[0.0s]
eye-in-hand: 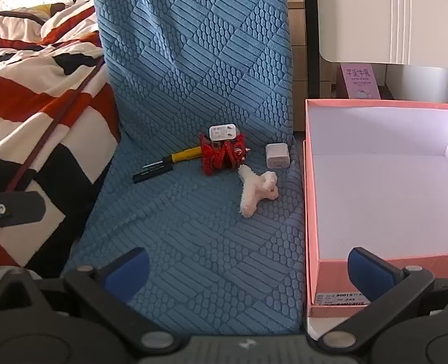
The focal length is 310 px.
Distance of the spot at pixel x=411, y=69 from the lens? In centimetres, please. 100 centimeters
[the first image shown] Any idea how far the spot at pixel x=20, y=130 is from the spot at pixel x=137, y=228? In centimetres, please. 27 centimeters
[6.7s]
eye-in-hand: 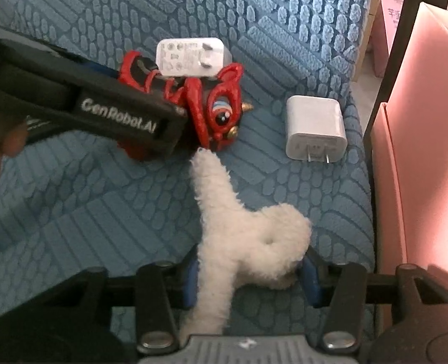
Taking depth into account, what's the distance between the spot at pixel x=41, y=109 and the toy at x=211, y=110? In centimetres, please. 12 centimeters
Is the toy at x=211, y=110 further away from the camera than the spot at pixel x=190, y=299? yes
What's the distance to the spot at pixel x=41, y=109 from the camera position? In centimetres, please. 11 centimeters
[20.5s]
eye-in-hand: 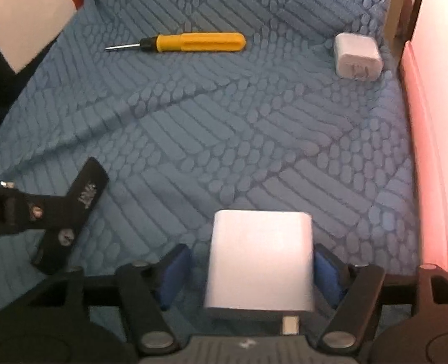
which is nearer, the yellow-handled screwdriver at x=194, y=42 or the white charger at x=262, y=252 the white charger
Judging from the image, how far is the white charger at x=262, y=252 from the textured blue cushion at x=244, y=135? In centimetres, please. 13 centimeters
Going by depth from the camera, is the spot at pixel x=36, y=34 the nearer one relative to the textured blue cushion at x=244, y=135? no
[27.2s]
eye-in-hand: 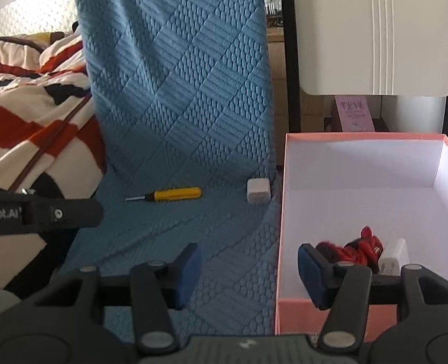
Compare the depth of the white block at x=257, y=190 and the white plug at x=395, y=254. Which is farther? the white block
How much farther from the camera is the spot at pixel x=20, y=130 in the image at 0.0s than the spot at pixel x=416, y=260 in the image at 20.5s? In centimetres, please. 29 centimeters
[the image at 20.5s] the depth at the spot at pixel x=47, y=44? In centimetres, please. 30 centimeters
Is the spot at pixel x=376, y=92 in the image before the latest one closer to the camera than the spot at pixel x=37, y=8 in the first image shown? yes
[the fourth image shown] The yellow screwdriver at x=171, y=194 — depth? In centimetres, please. 61 centimeters
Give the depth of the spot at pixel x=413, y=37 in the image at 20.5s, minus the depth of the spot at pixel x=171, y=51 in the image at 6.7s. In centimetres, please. 4 centimeters
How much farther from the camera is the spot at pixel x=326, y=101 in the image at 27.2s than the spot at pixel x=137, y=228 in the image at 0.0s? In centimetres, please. 84 centimeters
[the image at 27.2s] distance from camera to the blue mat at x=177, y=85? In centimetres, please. 54 centimeters
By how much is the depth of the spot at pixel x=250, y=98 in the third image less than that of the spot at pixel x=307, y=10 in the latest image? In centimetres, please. 17 centimeters
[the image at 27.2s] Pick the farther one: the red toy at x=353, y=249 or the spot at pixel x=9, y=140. the spot at pixel x=9, y=140
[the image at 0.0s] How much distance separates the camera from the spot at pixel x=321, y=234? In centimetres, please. 44 centimeters
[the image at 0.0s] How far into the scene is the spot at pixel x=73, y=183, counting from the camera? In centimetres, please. 52 centimeters
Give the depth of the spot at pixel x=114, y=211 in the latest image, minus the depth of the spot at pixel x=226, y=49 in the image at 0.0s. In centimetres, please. 10 centimeters
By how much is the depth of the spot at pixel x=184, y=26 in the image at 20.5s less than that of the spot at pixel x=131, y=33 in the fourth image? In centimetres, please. 17 centimeters
